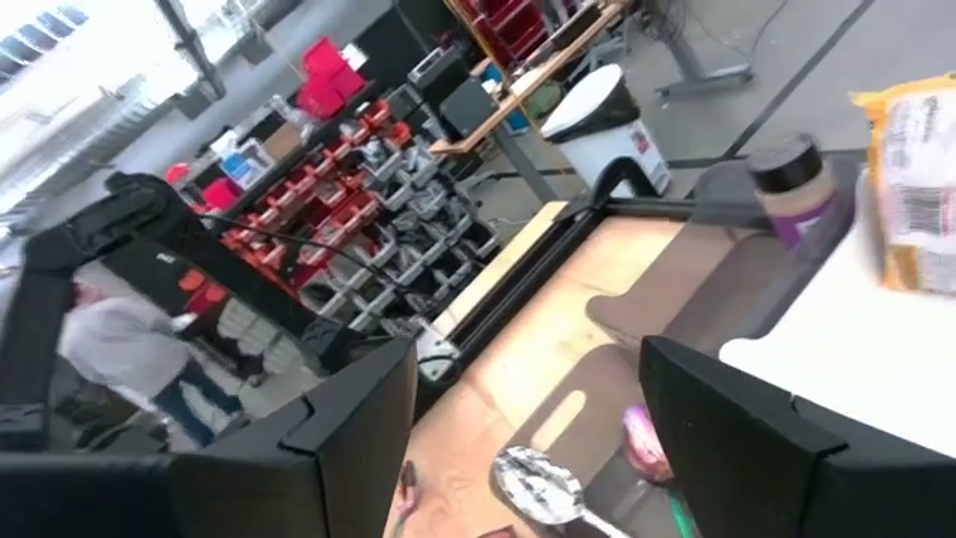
When listing objects in order starting from the image's left edge, does the dark lid at 784,165 come before or after the gripper? after
Suppose you stand behind the camera facing the same way. Which shoulder, right or left, is the yellow chip bag at 911,111 closer to? right
If the left half of the photo were blacked out, could you still see the yellow chip bag at 911,111? yes
In an unmirrored copy of the camera image, which side of the silver spoon at 539,484 would the dark lid at 784,165 appear on: right or left? right
